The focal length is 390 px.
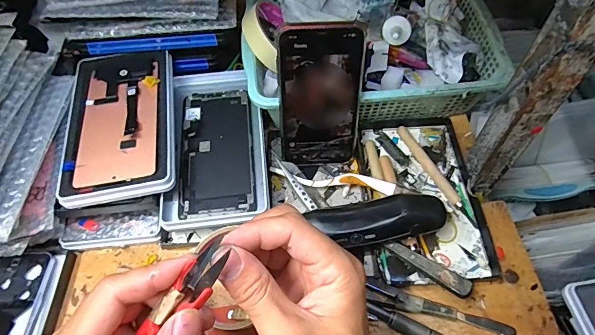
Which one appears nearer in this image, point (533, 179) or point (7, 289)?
point (7, 289)

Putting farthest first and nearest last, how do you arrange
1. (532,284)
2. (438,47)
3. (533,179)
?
(533,179), (438,47), (532,284)

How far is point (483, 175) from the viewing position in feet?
1.227

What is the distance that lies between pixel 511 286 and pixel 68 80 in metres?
0.481

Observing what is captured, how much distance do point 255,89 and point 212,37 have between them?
0.089m

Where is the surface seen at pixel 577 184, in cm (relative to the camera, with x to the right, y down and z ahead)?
(36.0, 2.2, 49.7)

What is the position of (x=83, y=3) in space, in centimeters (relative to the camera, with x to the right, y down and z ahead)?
(-20.7, -15.8, 37.4)

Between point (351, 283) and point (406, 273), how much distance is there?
0.159 m

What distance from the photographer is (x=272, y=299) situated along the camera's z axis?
0.209 metres

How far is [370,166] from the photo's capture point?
1.349ft

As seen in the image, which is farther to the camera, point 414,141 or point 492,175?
point 414,141

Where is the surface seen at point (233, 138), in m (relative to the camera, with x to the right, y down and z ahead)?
(-0.068, -0.031, 0.410)

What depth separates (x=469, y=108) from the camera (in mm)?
435

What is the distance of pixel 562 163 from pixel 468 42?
0.780 ft

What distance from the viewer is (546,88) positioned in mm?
274

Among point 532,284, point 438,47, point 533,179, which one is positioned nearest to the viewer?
point 532,284

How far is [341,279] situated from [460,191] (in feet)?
0.758

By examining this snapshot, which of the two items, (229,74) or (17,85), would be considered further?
(229,74)

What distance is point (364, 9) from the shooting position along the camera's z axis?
0.481 m

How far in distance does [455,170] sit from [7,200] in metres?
0.427

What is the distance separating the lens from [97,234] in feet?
1.239

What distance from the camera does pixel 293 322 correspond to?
0.667ft

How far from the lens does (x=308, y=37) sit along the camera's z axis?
327 millimetres
